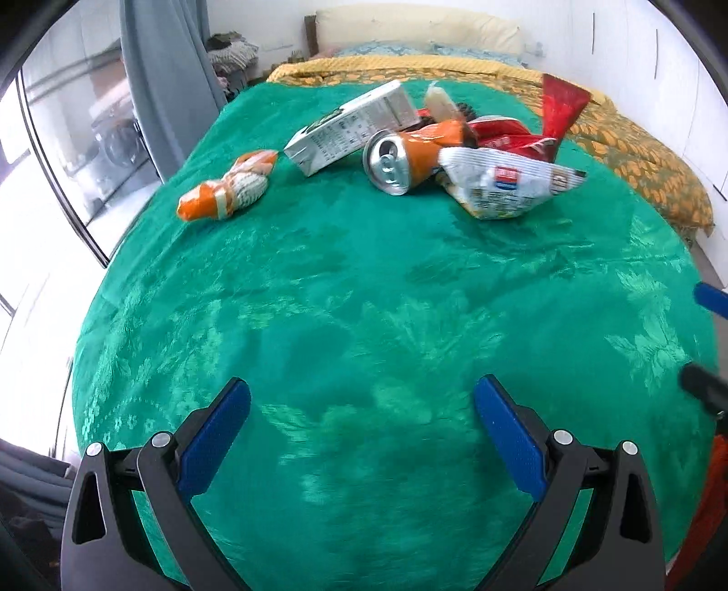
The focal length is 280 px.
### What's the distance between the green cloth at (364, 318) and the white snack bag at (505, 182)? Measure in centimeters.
12.0

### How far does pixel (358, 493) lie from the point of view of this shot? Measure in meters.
0.093

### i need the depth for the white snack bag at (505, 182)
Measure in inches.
5.7

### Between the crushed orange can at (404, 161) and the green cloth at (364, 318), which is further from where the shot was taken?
crushed orange can

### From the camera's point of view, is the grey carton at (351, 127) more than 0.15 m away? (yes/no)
Yes

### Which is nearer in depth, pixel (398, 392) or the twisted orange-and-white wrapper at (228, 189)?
pixel (398, 392)

